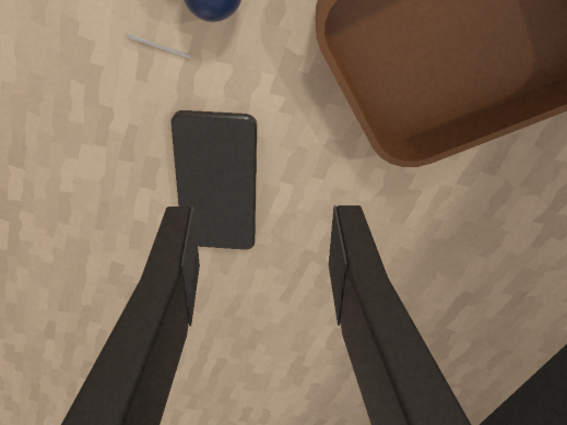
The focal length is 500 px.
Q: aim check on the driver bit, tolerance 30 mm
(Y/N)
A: N.
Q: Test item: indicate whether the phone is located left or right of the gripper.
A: Left.
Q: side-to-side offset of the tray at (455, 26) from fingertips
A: 132 mm to the right.
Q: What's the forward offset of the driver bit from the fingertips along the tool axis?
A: 243 mm.
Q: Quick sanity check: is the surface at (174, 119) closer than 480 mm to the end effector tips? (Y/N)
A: Y.
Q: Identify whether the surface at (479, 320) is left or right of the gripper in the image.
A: Right.
